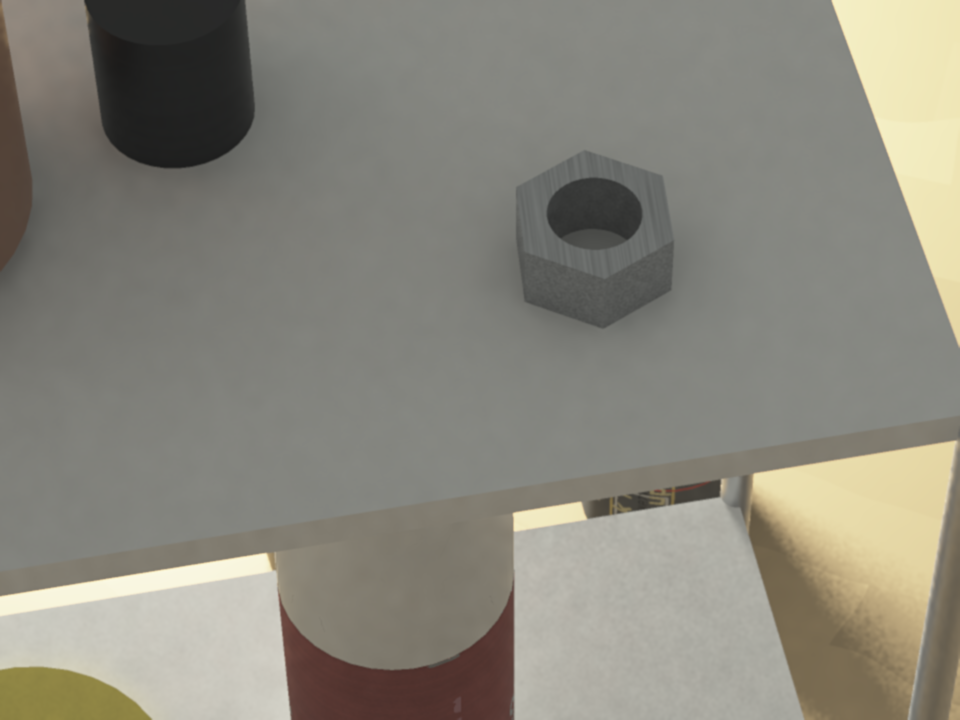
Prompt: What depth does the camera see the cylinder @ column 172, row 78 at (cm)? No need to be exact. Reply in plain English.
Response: The distance between the lens and the cylinder @ column 172, row 78 is 72 cm.

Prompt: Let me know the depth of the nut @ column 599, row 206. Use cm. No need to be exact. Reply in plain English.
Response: The nut @ column 599, row 206 appears at a camera distance of 72 cm.

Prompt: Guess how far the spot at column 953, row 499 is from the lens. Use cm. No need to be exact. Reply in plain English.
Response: The distance between the lens and the spot at column 953, row 499 is 72 cm.

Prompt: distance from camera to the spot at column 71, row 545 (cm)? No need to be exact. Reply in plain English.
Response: The estimated depth of the spot at column 71, row 545 from the camera is 68 cm.

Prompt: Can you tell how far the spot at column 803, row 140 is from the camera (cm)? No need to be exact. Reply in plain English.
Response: Measured from the camera, the spot at column 803, row 140 is 74 cm away.

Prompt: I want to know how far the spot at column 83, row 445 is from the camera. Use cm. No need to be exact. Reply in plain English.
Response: The scene depth at the spot at column 83, row 445 is 69 cm.

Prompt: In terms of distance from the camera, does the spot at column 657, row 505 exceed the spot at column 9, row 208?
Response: yes

